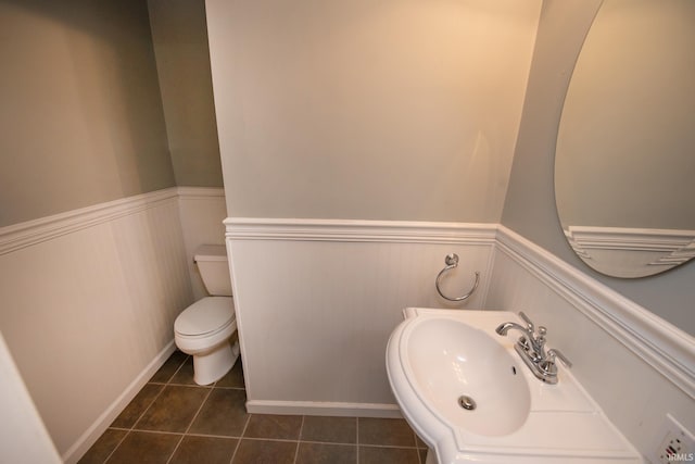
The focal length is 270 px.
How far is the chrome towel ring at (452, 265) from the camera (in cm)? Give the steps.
Endpoints: (458, 255), (440, 297)
True span: about 20.1 cm
Span in pixels = sqrt((458 - 440)^2 + (297 - 255)^2) = 46 px
Distance from the camera = focal length * true span / span in pixels = 270 * 20.1 / 46 = 118.0 cm
